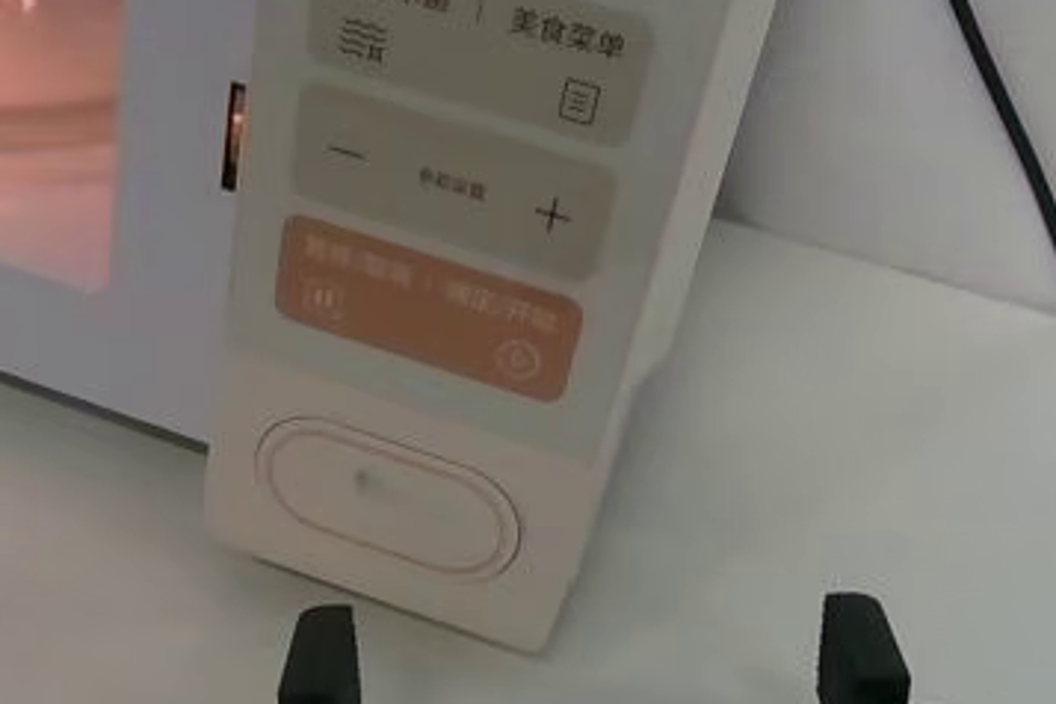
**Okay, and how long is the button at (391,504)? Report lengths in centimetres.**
5.8

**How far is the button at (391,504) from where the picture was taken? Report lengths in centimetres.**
24.1

